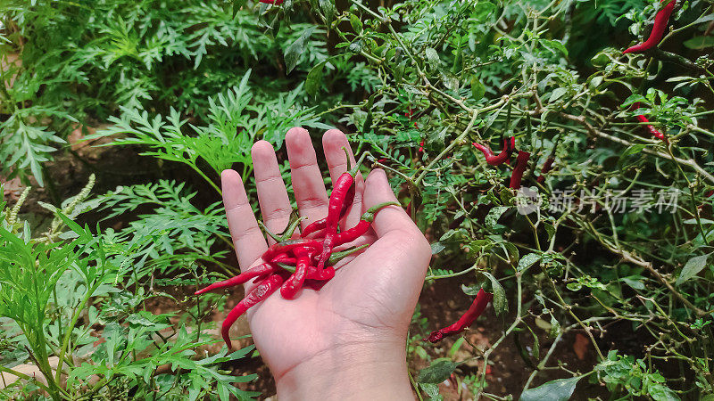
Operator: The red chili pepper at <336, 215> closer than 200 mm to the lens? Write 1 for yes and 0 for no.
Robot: 0
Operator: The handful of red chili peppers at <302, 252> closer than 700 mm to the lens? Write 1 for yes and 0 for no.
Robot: 1
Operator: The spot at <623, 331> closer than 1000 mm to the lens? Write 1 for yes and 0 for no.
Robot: 1
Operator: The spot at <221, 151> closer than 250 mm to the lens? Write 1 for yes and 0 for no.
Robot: 0
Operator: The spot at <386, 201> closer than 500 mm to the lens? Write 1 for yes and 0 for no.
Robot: 1
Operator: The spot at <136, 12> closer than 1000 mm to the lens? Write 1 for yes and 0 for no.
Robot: 1
